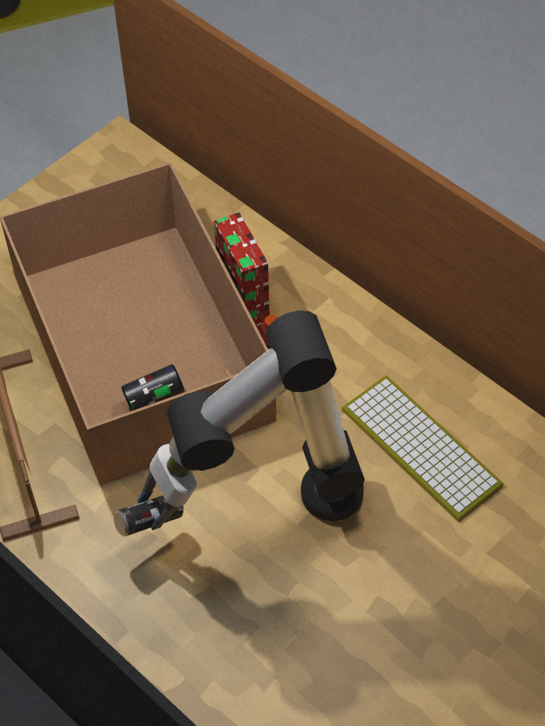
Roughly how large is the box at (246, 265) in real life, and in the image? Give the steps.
Real size ≈ 22.7 cm
Edges: (222, 218), (269, 308)
Apparent size = sqrt((269 - 222)^2 + (308 - 218)^2) = 102 px
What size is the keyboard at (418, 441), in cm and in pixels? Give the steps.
Real size ≈ 35.7 cm
Edges: (364, 390), (481, 502)
Apparent size = sqrt((481 - 364)^2 + (502 - 390)^2) = 162 px
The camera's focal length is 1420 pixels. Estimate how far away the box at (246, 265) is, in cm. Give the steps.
Distance from the camera = focal length * real size / apparent size = 1420 * 22.7 / 102 = 316.0 cm
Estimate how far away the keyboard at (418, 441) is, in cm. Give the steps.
Distance from the camera = focal length * real size / apparent size = 1420 * 35.7 / 162 = 312.9 cm
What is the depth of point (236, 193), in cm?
347.4
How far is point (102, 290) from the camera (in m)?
3.248
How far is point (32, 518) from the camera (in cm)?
290.1
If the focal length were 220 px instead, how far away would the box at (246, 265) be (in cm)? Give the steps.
Distance from the camera = focal length * real size / apparent size = 220 * 22.7 / 102 = 49.0 cm
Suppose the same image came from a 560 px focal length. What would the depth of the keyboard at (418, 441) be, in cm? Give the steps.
Distance from the camera = focal length * real size / apparent size = 560 * 35.7 / 162 = 123.4 cm
